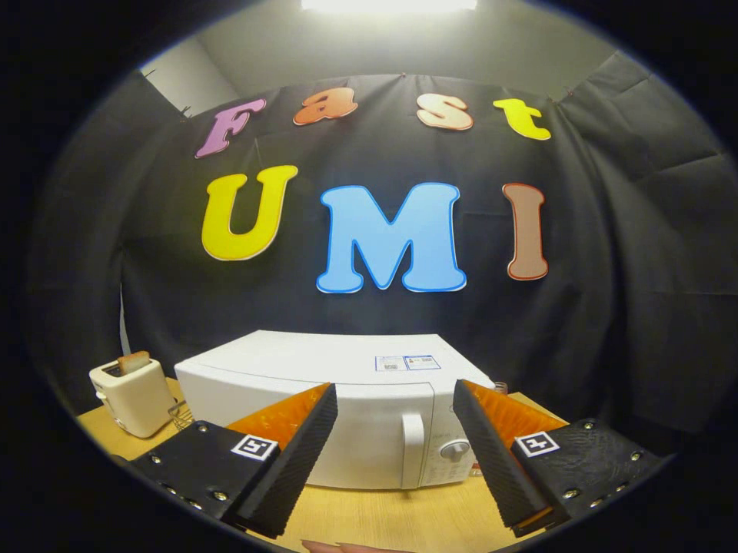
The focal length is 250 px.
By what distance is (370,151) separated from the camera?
23.88 inches

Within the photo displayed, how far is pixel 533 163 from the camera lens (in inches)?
22.25

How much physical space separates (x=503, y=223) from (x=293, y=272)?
53.0 centimetres

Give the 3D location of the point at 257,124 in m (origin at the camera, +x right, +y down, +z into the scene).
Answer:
(-0.417, -0.624, 0.681)

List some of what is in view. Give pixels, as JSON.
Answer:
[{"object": "wooden table", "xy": [389, 514]}, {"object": "bread slice", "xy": [133, 361]}]

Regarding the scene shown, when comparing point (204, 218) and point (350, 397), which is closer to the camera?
point (350, 397)

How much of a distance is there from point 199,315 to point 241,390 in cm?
50.5

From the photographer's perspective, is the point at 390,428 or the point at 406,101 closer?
the point at 390,428

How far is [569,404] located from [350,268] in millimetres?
802

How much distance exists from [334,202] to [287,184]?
0.156 metres

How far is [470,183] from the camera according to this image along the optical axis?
56.5 cm

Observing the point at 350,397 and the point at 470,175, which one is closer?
the point at 350,397

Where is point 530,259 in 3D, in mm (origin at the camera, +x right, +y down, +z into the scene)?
(402, -53, 541)

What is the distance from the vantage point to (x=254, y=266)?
594 mm

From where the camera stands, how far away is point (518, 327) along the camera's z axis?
539mm

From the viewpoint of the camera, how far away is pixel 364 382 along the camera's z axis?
25.9 centimetres

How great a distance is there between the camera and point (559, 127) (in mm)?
571

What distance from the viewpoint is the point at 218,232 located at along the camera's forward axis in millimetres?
606
